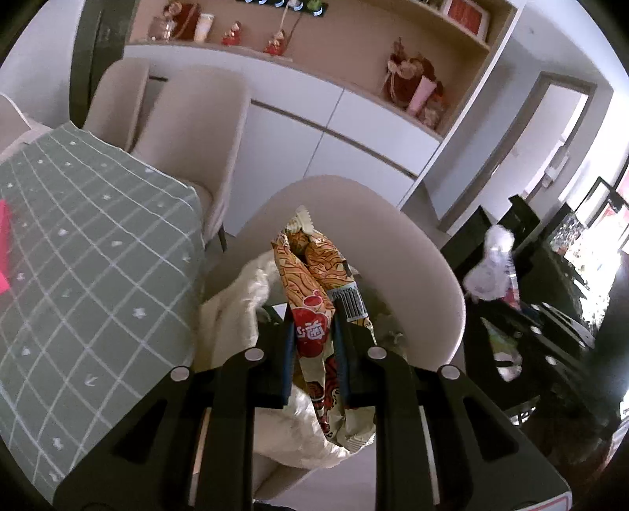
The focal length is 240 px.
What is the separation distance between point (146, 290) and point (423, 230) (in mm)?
2542

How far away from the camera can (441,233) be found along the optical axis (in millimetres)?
2473

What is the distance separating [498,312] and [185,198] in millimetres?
406

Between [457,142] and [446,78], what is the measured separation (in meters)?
2.23

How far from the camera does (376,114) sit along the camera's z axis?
758mm

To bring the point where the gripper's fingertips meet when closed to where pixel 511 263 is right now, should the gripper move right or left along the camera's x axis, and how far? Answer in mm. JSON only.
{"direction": "right", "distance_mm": 130}

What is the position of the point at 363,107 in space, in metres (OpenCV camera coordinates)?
(0.184, -0.522, 0.751)

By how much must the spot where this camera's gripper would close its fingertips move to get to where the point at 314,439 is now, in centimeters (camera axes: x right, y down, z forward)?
(0.2, 11.1, 1.5)

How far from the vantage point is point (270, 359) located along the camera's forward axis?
7.7 centimetres

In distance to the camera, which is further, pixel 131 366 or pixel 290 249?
pixel 131 366

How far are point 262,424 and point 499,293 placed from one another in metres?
0.22

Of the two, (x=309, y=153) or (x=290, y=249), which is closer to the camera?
(x=290, y=249)

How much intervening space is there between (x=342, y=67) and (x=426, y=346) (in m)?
1.14

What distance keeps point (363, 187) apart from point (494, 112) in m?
2.92

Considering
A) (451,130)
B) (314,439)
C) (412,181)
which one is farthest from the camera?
(412,181)

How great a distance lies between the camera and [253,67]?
71.1cm

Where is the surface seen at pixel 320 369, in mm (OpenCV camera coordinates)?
(4, 55, 104)

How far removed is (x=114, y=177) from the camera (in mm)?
300

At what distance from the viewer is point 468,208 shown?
225.8 cm

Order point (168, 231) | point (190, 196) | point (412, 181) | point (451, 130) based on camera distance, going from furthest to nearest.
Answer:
1. point (412, 181)
2. point (451, 130)
3. point (190, 196)
4. point (168, 231)

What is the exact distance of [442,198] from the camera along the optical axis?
2.64 metres

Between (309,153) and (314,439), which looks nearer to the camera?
(314,439)

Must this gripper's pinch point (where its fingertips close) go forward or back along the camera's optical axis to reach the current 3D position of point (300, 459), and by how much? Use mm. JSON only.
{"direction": "forward", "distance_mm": 30}

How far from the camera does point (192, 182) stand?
2.714 feet

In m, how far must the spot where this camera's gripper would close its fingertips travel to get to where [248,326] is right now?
0.07

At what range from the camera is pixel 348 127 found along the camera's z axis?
0.81 meters

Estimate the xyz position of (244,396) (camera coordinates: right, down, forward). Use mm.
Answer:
(-19, 41, 58)
